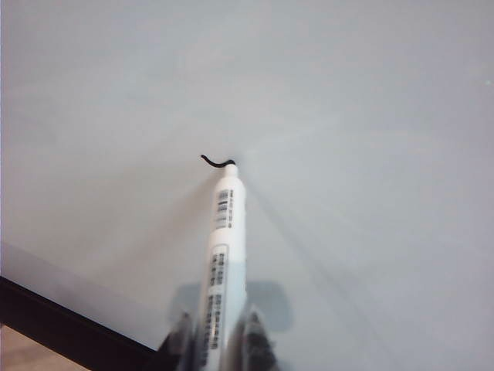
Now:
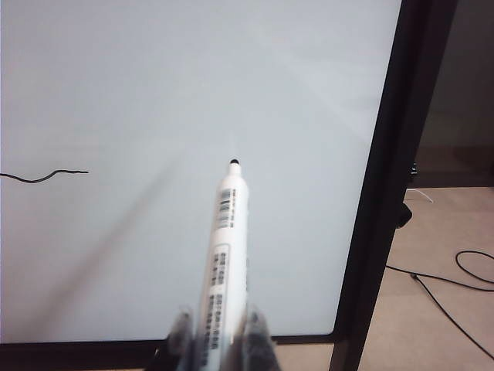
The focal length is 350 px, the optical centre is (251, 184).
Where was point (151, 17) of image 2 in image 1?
out of view
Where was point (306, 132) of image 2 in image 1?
out of view
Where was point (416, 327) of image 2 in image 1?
out of view
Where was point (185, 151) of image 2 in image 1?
out of view
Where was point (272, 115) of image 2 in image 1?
out of view
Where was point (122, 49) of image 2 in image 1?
out of view
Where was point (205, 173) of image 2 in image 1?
out of view
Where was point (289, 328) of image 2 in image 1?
out of view
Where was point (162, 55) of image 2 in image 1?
out of view
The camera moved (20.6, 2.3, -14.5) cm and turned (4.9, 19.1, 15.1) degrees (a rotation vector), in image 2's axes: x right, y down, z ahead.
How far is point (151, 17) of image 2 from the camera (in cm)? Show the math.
Same point in image 1: out of view, so can't triangulate
Depth ~ 26.5 cm
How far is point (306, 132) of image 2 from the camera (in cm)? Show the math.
Same point in image 1: out of view, so can't triangulate
Depth ~ 31.2 cm
